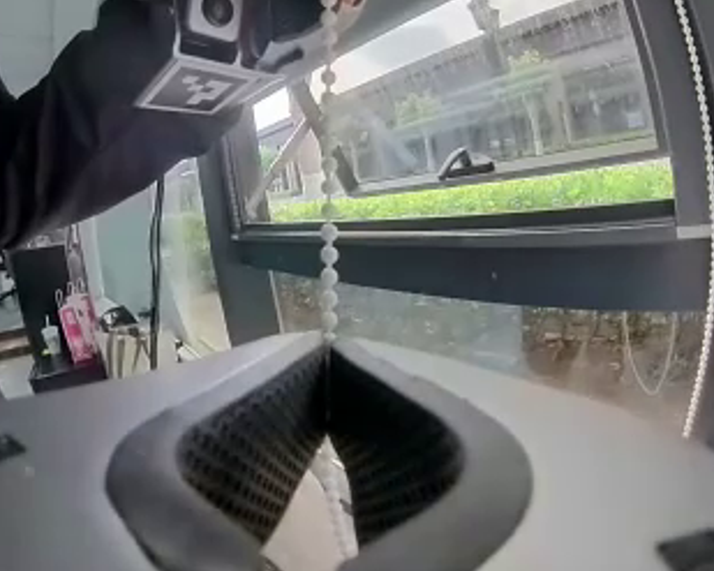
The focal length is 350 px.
Measured from the camera, pixel (84, 303) sits behind pixel (213, 241) by 76.6 centimeters.
The z-distance from the camera to pixel (537, 26) is 47.6 centimeters.
The z-distance from the camera to pixel (375, 181) is 93.0 centimeters.
Of pixel (403, 396) and pixel (456, 292), the one in front from the camera's view is pixel (403, 396).
Measured point to point, pixel (537, 26) and pixel (373, 246) are 49.7 centimeters apart.
In this image, the depth of pixel (373, 246) is roughly 50.4 centimeters.
As the crow flies, pixel (375, 181) to pixel (403, 396) is 89.9 centimeters.
